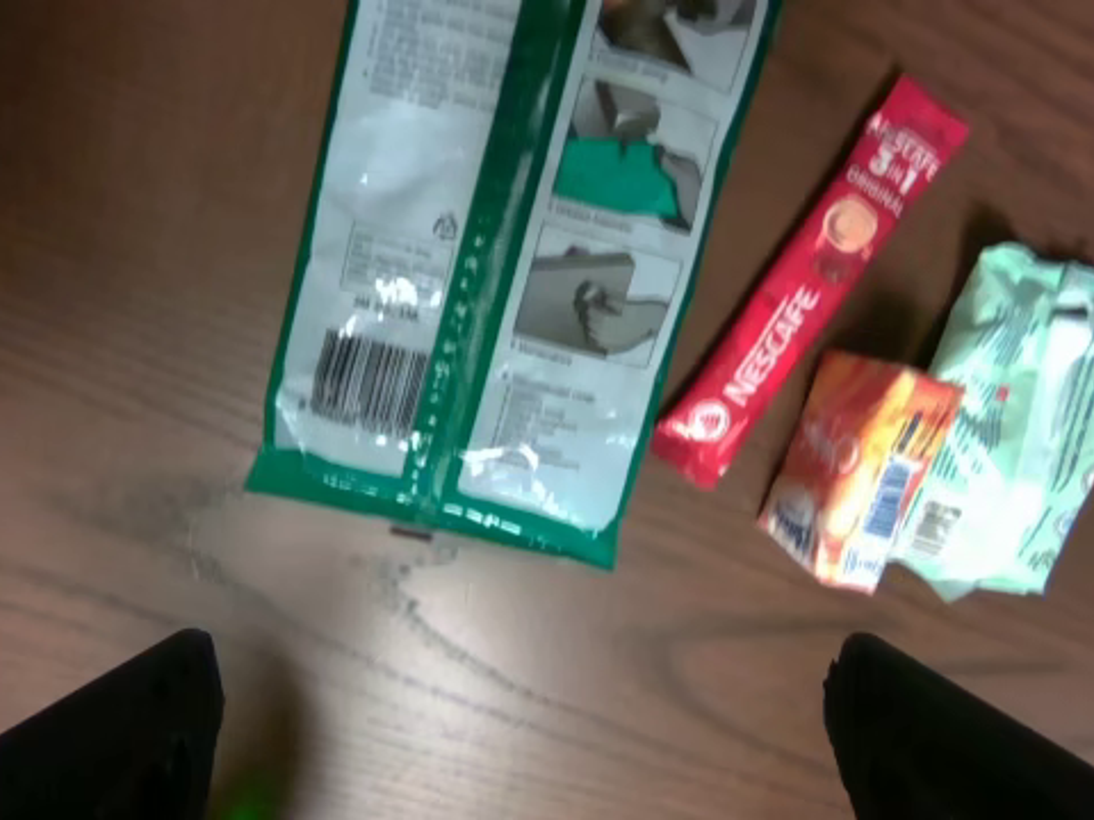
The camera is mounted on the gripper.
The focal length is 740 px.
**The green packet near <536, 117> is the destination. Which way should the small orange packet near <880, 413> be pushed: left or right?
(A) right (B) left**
B

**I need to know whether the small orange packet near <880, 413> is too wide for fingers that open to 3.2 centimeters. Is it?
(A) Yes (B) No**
A

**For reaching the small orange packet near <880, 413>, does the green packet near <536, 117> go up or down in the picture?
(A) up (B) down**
B

